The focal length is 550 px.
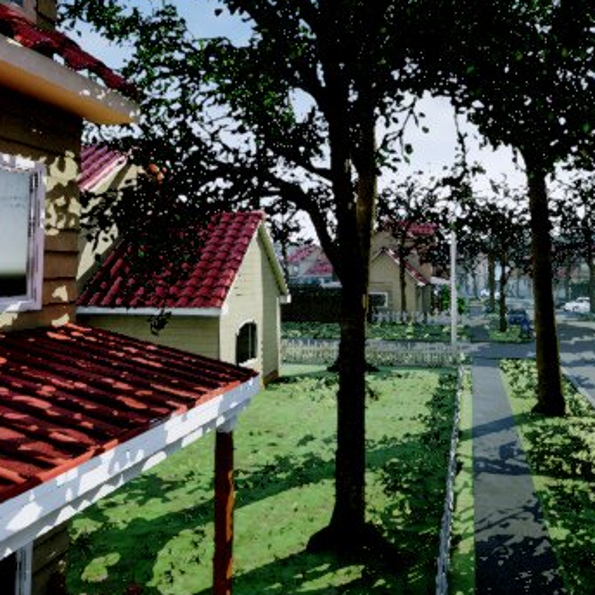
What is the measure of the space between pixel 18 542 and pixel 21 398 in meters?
1.17

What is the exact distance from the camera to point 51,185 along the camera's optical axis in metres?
5.60

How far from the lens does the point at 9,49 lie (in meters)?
4.38

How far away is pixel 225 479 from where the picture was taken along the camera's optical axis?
5.35m

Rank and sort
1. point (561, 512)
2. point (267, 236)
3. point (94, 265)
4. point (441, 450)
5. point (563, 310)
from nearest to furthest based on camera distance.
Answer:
1. point (561, 512)
2. point (441, 450)
3. point (94, 265)
4. point (267, 236)
5. point (563, 310)

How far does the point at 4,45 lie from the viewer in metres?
4.32

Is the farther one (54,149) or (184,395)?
(54,149)

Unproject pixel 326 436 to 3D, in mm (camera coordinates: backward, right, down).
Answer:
(-15412, 843, 3605)

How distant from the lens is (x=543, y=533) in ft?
32.4

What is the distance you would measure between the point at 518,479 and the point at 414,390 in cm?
879

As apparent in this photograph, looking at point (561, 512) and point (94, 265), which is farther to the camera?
point (94, 265)

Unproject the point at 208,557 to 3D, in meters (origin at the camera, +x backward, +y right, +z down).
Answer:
(-9.31, -1.32, 3.93)

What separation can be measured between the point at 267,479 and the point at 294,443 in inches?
107

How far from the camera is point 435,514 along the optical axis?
1063 centimetres

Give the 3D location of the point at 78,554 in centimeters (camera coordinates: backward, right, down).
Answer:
(-967, -339, 395)

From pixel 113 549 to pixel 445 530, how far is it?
17.4ft

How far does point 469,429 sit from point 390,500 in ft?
19.1

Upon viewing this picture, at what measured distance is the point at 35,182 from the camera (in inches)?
214

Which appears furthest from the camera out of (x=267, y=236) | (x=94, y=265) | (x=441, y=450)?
(x=267, y=236)

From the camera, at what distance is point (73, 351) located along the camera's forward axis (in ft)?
16.3

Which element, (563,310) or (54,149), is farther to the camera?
(563,310)

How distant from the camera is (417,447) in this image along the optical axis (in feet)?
47.6

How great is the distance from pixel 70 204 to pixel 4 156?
0.93 metres
